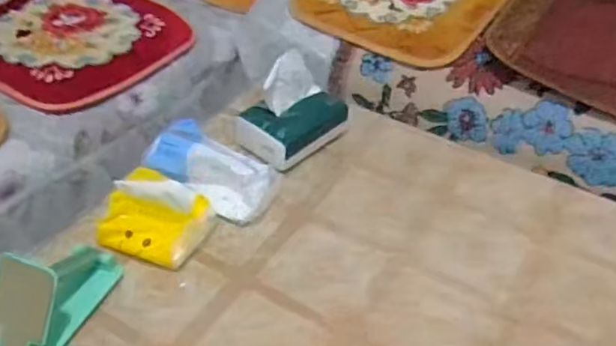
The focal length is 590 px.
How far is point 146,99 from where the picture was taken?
3.587 feet

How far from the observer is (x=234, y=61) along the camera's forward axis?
1.241 metres

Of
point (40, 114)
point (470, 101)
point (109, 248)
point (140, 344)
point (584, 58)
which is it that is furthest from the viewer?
point (584, 58)

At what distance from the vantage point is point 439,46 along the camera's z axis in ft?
3.620

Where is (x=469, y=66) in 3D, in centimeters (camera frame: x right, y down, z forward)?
(29.3, -19.4, 106.4)

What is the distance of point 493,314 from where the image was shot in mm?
559

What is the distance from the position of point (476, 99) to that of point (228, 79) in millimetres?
508

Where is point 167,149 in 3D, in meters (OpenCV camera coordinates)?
(-0.160, -0.027, 0.667)

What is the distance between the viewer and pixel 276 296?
580mm

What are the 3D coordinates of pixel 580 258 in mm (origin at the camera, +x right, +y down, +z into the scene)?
(286, 89, 614)

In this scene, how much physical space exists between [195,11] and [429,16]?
0.478 m

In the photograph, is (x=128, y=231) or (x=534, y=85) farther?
(x=534, y=85)

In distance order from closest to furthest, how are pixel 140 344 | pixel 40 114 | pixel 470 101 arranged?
pixel 140 344 → pixel 40 114 → pixel 470 101

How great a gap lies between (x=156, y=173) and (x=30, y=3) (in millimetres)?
749

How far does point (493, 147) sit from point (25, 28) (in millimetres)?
899

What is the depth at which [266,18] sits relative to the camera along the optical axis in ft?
4.280

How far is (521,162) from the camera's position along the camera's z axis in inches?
40.35

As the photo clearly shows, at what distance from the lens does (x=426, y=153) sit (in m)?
0.764

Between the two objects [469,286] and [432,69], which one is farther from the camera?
[432,69]

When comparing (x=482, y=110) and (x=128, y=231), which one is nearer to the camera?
(x=128, y=231)

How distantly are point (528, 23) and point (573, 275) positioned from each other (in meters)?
0.646

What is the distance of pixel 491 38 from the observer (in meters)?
1.070

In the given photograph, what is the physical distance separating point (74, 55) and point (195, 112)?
9.84 inches
